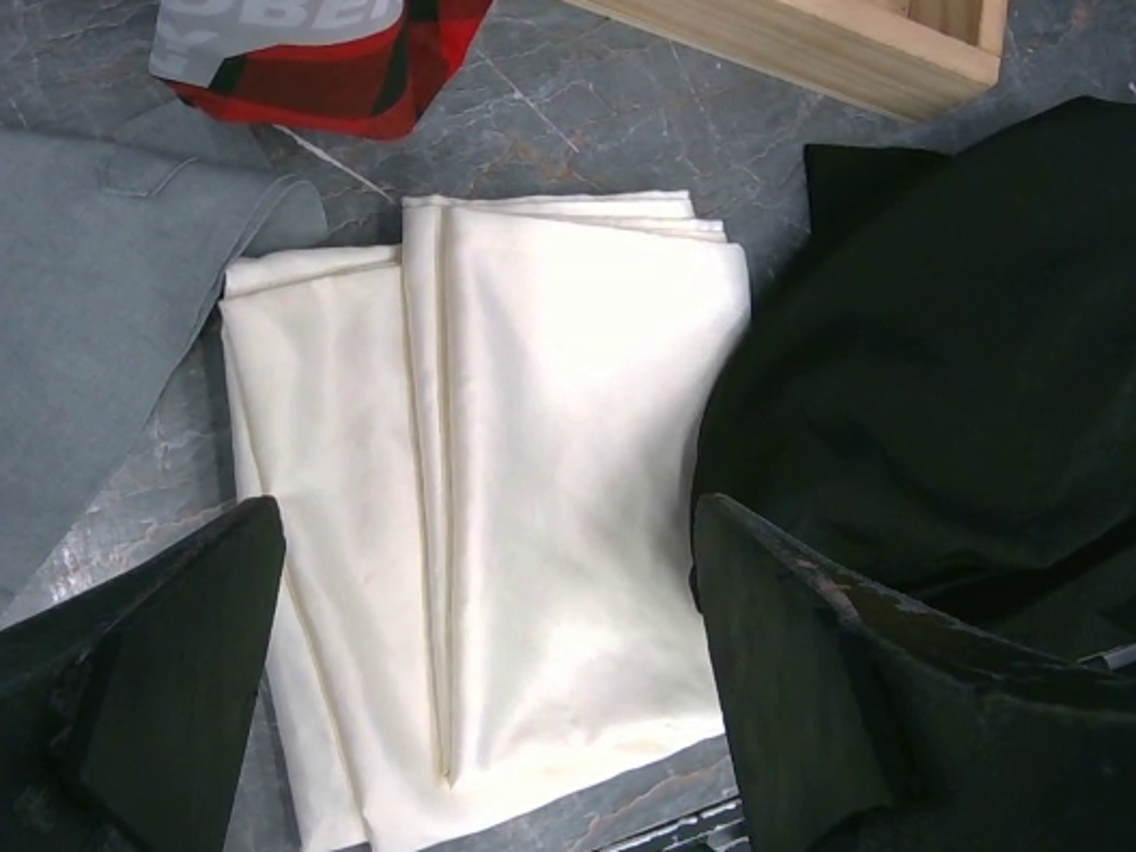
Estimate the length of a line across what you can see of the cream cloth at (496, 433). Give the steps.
True span ≈ 24.3 cm
Edge pixels: (476, 209), (530, 809)
Span in pixels = √((530 − 476)² + (809 − 209)²) = 602 px
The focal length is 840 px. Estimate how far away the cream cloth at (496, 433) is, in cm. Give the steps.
Distance from the camera = focal length × true span / span in pixels = 840 × 24.3 / 602 = 33.9 cm
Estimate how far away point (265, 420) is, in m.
0.304
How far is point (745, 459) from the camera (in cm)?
34.8
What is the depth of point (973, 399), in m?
0.372
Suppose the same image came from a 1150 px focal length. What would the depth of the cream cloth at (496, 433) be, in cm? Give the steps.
Distance from the camera = focal length × true span / span in pixels = 1150 × 24.3 / 602 = 46.4 cm
